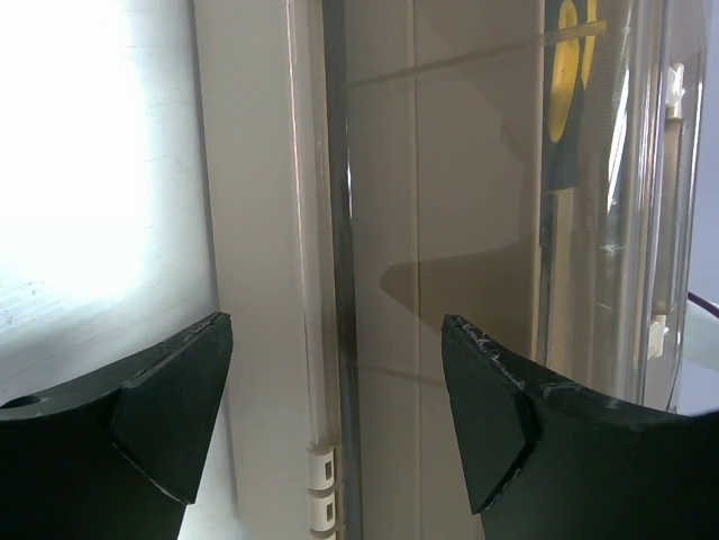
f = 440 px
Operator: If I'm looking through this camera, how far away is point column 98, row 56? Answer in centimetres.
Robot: 20.7 centimetres
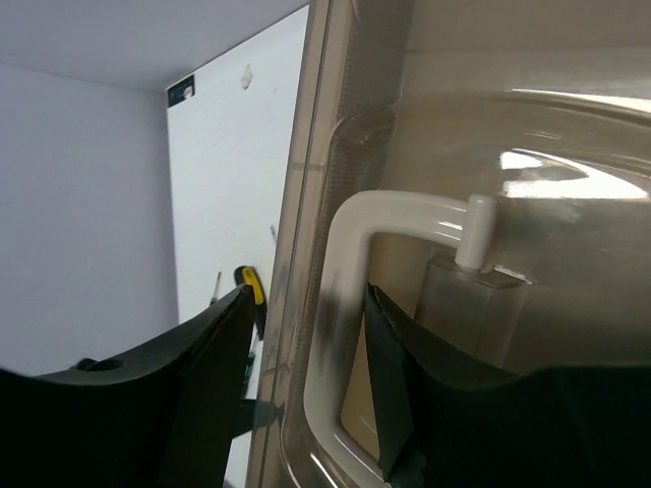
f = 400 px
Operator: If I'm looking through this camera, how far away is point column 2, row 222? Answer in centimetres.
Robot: 61.3 centimetres
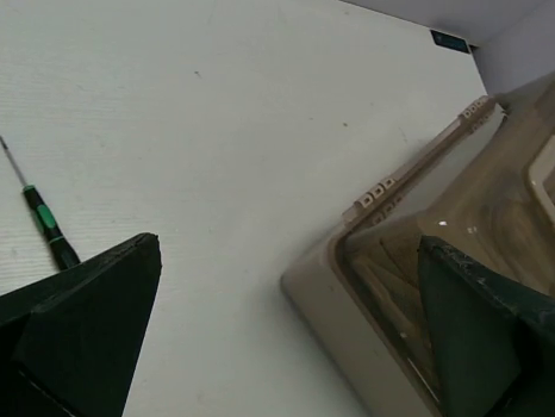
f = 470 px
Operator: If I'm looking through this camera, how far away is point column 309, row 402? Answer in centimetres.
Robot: 45.5 centimetres
